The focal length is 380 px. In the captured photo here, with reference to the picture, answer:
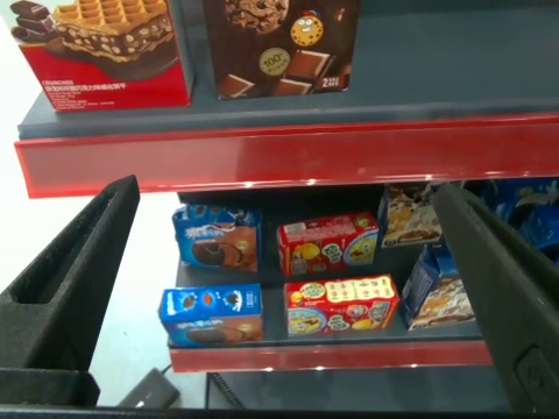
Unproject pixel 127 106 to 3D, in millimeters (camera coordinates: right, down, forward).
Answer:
(-101, -68, 247)

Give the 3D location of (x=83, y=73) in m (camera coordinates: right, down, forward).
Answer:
(-0.122, -0.084, 0.229)

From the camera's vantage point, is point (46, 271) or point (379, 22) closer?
point (46, 271)

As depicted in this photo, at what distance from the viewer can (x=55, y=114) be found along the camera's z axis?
0.25 metres

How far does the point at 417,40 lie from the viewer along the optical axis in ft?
0.97

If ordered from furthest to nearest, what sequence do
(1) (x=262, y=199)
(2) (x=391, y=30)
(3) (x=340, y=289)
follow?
(1) (x=262, y=199), (3) (x=340, y=289), (2) (x=391, y=30)

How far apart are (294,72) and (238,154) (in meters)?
0.06

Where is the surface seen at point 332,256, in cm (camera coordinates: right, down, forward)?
(7.8, 7.1, 57.5)

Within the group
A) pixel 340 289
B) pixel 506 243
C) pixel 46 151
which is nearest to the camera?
pixel 506 243

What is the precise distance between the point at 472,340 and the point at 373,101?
432mm

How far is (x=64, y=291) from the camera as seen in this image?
0.08 m

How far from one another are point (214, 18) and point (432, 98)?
14.3 cm

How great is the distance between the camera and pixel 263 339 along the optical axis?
0.53 m

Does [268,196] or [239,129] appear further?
[268,196]

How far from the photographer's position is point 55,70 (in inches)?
8.91

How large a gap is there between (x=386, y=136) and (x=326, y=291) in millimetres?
294

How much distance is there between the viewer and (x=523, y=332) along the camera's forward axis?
0.286 feet

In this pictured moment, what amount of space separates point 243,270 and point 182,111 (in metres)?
0.39

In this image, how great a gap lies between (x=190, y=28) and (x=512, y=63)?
0.750 ft

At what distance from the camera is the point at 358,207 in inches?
24.53

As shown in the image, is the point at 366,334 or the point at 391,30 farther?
the point at 366,334

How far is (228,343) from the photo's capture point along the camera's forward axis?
1.712ft

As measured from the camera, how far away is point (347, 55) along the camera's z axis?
0.783 ft
